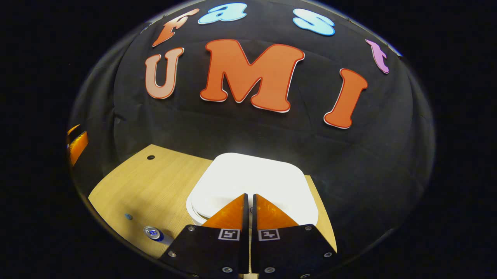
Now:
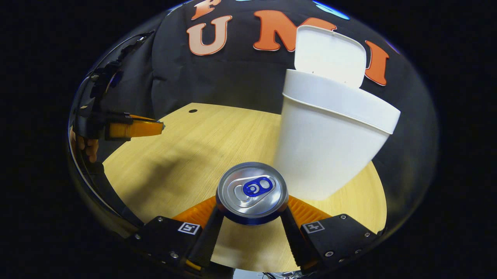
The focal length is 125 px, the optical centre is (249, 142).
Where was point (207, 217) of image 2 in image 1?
on the gripper
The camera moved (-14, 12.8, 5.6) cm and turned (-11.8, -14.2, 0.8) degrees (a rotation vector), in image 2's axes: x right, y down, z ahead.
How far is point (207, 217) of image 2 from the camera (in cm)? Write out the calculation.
Same point in image 1: it moves with the camera, so can't triangulate
Estimated depth ≈ 8.8 cm
